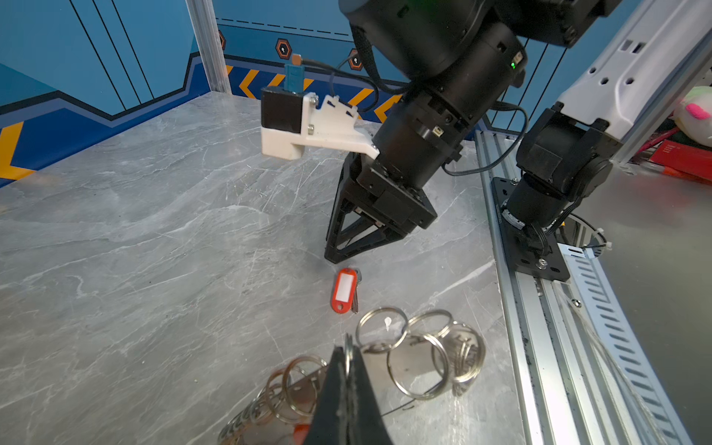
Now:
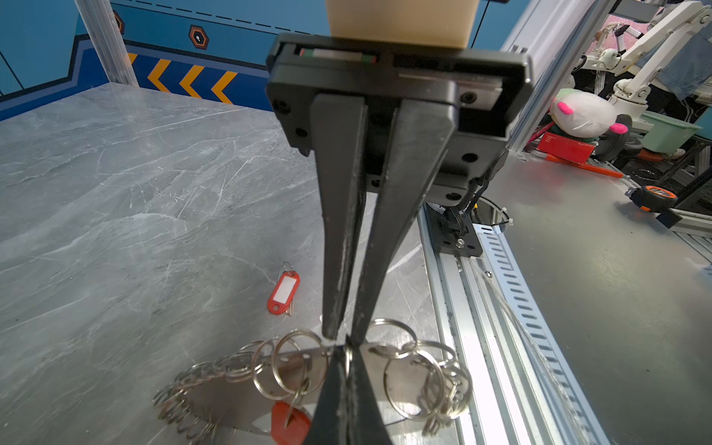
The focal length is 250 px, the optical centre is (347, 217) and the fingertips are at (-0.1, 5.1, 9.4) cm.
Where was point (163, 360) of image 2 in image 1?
[250, 334]
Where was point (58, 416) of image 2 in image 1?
[176, 363]
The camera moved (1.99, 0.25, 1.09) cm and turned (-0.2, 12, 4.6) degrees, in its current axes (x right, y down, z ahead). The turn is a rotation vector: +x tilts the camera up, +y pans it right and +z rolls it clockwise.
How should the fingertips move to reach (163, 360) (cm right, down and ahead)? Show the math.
In image 1: (250, 334)
Lens distortion: small
With the camera's turn undone = (250, 334) rotated by (0.2, -12, -4.6) degrees = (195, 356)
Parallax in x = 195 − 163 = 32 px
Pixels from centre = 195 − 347 = -152 px
Depth = (focal length × move right − pixels from centre × move ahead) ÷ parallax = (250 × 1.99 − (-152) × 1.09) ÷ 32 = (497.5 − (-165.68)) ÷ 32 = 663.18 ÷ 32 = 20.7 cm
Right of the camera ≈ -15.2 cm
Down from the camera ≈ 11.0 cm
Offset = (right, down, depth) − fingertips = (-15.2, 11.0, 20.7) − (-0.1, 5.1, 9.4) = (-15.1, 5.9, 11.3) cm
Is that point where the fingertips would close? no
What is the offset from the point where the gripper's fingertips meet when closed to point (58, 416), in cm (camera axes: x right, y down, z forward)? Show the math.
In image 1: (176, 363)
Lens distortion: small
With the camera's turn undone = (176, 363) rotated by (0.2, -12, -4.6) degrees = (101, 407)
Parallax in x = 101 − 58 = 43 px
Pixels from centre = 101 − 347 = -246 px
Depth = (focal length × move right − pixels from centre × move ahead) ÷ parallax = (250 × 1.99 − (-246) × 1.09) ÷ 43 = (497.5 − (-268.14)) ÷ 43 = 765.64 ÷ 43 = 17.8 cm
Right of the camera ≈ -20.6 cm
Down from the camera ≈ 13.3 cm
Offset = (right, down, depth) − fingertips = (-20.6, 13.3, 17.8) − (-0.1, 5.1, 9.4) = (-20.5, 8.2, 8.4) cm
Is that point where the fingertips would close? no
